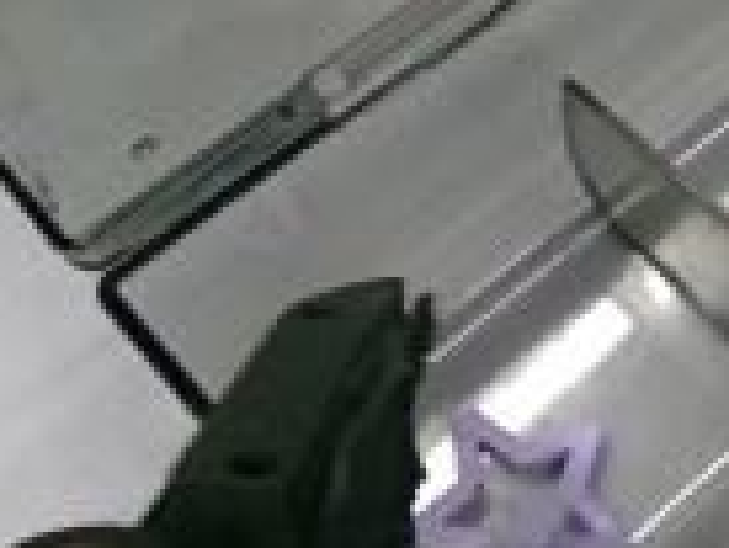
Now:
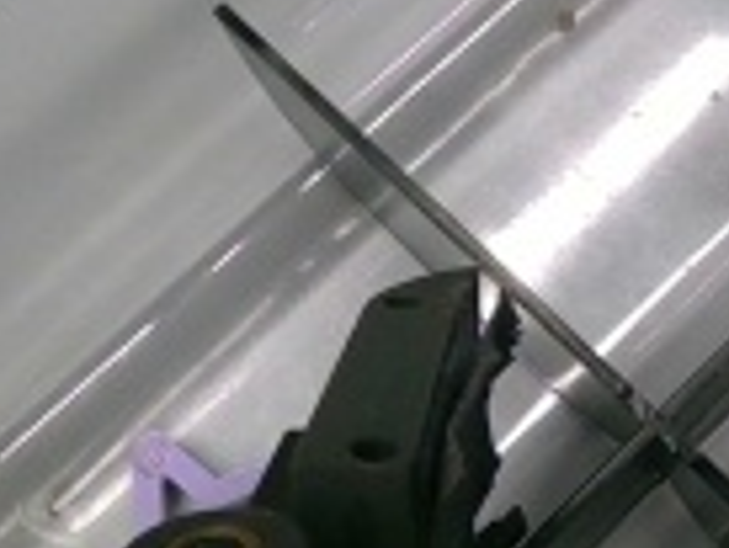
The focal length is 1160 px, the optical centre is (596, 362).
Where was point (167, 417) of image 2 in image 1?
[479, 398]
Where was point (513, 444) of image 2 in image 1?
out of view
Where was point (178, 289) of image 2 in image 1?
[481, 302]
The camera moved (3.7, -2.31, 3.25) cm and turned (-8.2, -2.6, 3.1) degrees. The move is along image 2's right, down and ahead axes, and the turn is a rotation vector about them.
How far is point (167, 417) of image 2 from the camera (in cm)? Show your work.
Same point in image 1: (479, 398)
Lens distortion: small
With the camera's turn undone = (479, 398) rotated by (8.2, 2.6, -3.1) degrees = (529, 237)
Disparity in x = 529 - 167 = 362 px
Pixels from centre = 529 - 596 = -67 px
Depth = (focal length * move right - pixels from centre * move ahead) / disparity = (1160 * 3.7 - (-67) * 3.25) / 362 = (4292 - (-217.75)) / 362 = 4509.75 / 362 = 12.5 cm
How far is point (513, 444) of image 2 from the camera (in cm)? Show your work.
Same point in image 1: out of view, so can't triangulate
Depth: about 12.1 cm
